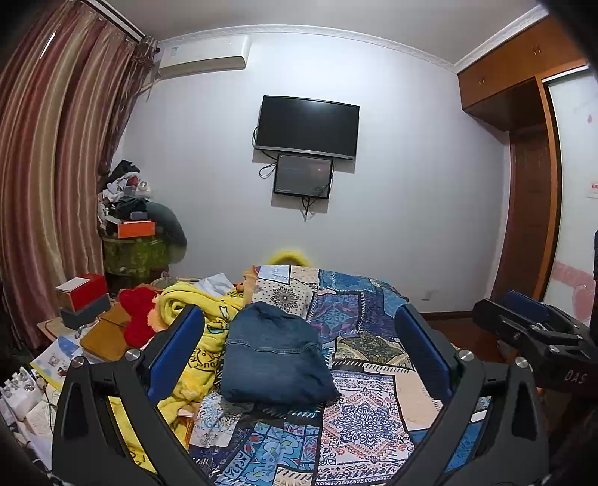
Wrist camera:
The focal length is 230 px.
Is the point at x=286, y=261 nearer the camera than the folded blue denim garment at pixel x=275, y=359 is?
no

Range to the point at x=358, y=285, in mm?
949 mm

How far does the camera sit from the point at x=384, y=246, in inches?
67.3 in

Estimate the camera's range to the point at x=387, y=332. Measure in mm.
723 mm

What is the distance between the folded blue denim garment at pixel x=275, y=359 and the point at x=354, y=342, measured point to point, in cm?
25.7 cm

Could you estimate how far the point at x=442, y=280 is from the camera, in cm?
177.2 cm

